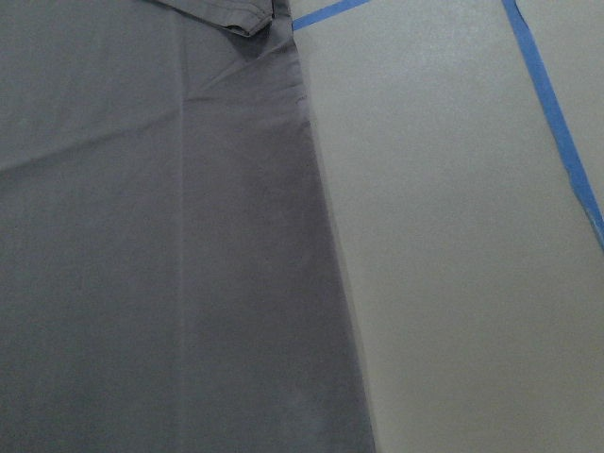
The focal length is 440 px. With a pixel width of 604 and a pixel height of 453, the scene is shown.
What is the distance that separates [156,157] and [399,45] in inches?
8.45

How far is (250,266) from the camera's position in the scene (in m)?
0.321

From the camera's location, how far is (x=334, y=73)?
33.6 centimetres

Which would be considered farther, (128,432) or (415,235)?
(128,432)

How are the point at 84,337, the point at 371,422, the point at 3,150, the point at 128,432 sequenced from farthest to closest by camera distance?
the point at 3,150 → the point at 84,337 → the point at 128,432 → the point at 371,422

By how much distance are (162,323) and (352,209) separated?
0.168 m

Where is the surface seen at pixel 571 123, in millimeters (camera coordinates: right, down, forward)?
(170, -65, 276)

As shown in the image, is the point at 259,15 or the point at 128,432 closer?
the point at 128,432

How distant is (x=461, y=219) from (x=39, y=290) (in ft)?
1.143

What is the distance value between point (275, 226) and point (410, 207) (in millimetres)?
98

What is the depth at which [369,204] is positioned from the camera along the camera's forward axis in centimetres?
30.5

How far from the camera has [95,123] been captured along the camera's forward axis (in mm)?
400

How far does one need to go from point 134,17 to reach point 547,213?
15.51 inches

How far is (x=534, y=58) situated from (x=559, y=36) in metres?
0.022

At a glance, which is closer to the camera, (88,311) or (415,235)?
(415,235)

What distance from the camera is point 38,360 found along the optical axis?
1.184 ft

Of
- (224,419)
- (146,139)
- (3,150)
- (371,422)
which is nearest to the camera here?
(371,422)

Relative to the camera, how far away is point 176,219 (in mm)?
349

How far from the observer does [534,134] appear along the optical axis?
0.923 feet

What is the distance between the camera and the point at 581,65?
0.281m

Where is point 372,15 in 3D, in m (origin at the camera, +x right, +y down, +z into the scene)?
(0.053, -0.162, 0.337)

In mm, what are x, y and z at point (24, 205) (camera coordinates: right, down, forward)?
(-259, -18, 404)

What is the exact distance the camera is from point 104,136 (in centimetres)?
39.3
